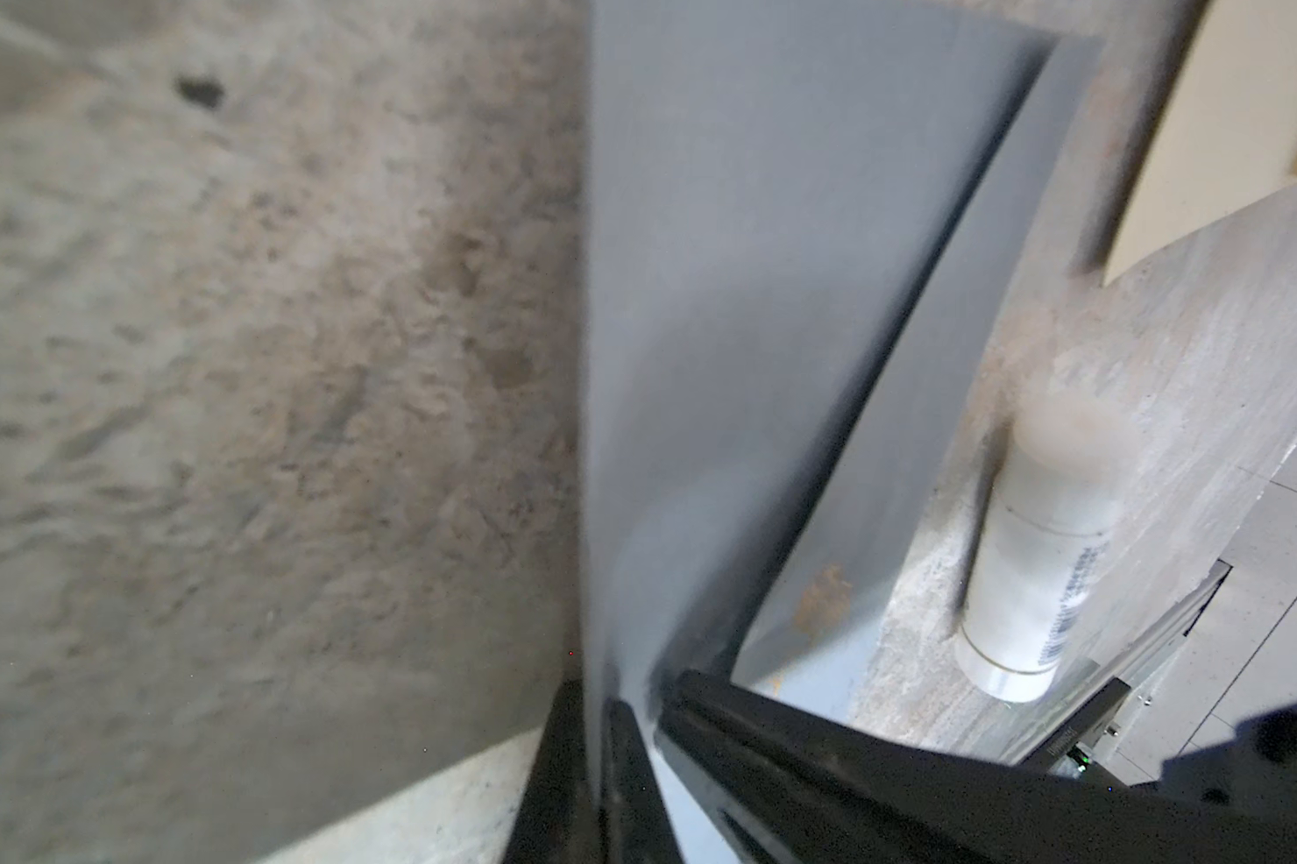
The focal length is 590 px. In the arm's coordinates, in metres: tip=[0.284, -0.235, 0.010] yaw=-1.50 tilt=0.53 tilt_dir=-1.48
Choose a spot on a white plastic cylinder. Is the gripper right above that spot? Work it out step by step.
White plastic cylinder: at (1069, 461)
Spot straight below the gripper: (563, 702)
Offset right in the image: about 0.125 m
Offset up in the image: about 0.011 m
Image right, in the arm's axes = (cos(yaw), sin(yaw)) = (cos(-1.50), sin(-1.50)) = (0.071, -0.997)
Image up, in the arm's axes = (-sin(yaw), cos(yaw)) = (0.997, 0.071)
Move = offset right * image right + offset up * image up = 0.125 * (0.071, -0.997) + 0.011 * (0.997, 0.071) = (0.020, -0.124) m
New position = tip + move = (0.284, -0.235) + (0.020, -0.124) = (0.304, -0.359) m
Length of the move = sqrt(0.020^2 + (-0.124)^2) = 0.126 m
Lined up (within 0.02 m)? 0.126 >= 0.02, so no
